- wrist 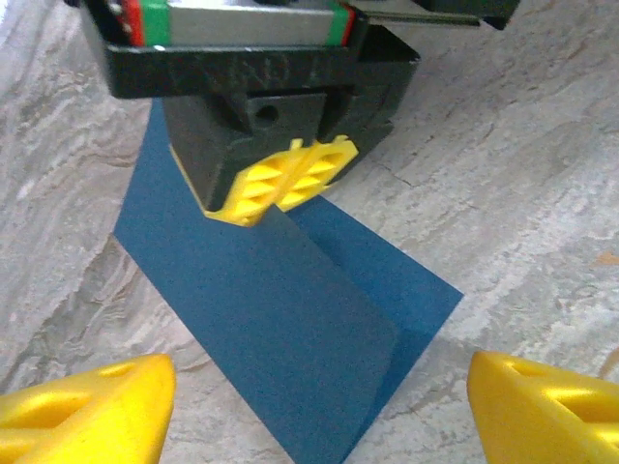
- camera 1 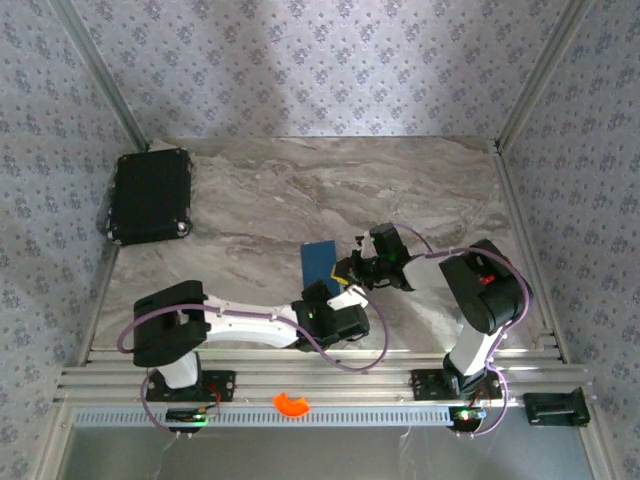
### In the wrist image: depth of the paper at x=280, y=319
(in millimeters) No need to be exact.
Looks like 148 millimeters.

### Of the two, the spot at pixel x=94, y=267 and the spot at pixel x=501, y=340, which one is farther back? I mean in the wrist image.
The farther one is the spot at pixel x=94, y=267.

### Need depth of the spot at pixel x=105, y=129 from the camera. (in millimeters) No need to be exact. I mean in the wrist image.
About 280 millimeters.

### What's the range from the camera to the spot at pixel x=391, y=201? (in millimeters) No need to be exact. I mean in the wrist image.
About 149 millimeters from the camera.

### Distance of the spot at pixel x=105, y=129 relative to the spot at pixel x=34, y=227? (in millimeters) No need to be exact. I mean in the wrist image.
Around 119 millimeters.

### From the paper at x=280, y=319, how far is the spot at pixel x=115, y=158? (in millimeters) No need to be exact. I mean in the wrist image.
Estimated: 195 millimeters.

